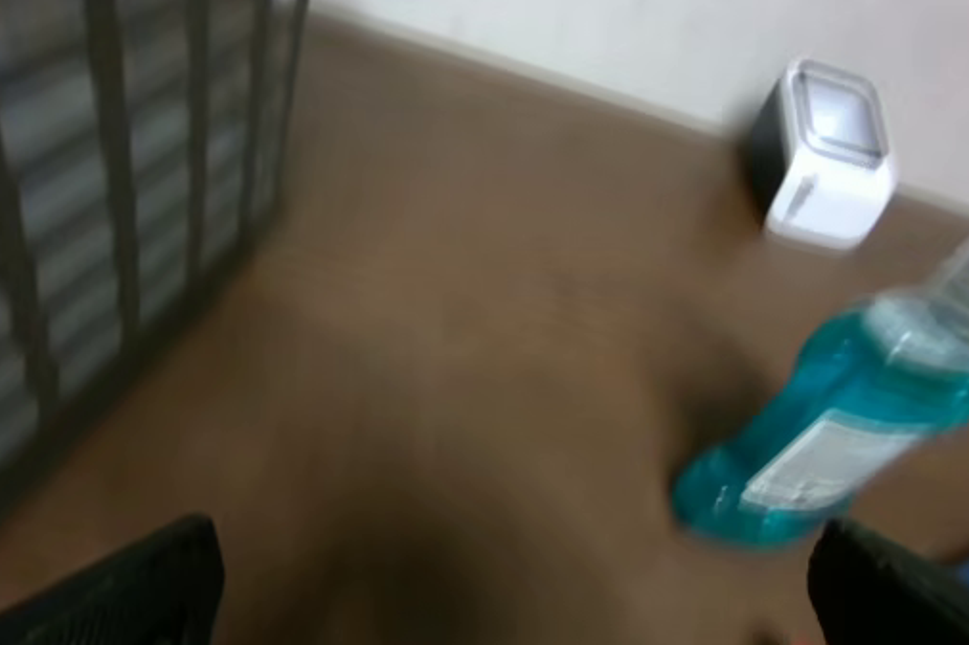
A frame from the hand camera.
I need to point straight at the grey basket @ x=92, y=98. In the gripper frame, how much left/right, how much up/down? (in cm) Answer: left: 9.7; up: 5.8
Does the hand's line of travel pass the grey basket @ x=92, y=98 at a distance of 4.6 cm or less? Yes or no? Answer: no
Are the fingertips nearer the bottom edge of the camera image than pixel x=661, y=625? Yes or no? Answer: no
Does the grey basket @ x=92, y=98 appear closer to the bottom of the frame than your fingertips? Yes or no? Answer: no
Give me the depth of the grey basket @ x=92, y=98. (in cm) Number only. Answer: 14.4
